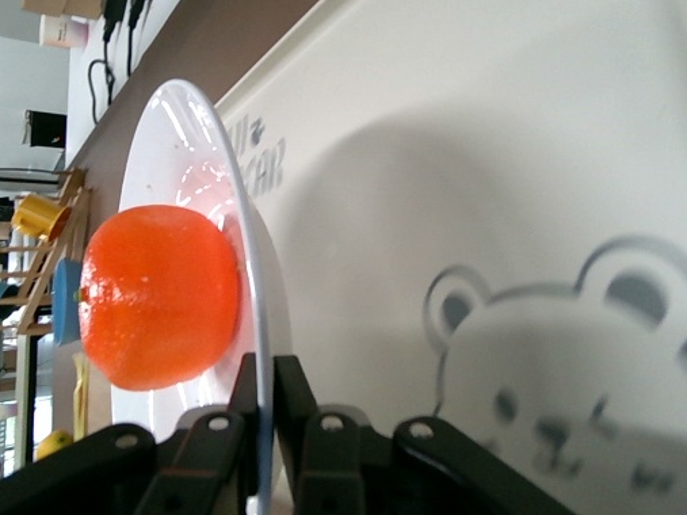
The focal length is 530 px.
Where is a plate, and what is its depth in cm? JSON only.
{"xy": [182, 163], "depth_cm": 24.6}
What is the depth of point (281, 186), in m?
0.332
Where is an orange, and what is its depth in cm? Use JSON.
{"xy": [157, 305], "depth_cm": 19.2}
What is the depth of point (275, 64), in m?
0.343
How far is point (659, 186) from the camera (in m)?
0.148
